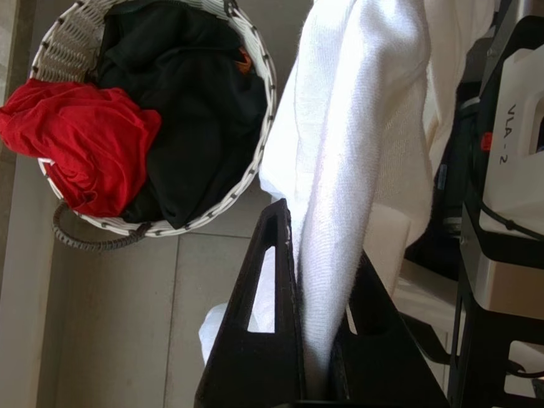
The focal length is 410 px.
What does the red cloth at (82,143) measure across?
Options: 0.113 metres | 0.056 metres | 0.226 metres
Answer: 0.226 metres
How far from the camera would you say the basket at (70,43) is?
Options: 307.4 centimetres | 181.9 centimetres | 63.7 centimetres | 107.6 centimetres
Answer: 63.7 centimetres
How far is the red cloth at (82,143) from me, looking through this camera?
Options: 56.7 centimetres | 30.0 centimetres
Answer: 56.7 centimetres
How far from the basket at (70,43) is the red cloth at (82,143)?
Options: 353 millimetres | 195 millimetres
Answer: 195 millimetres
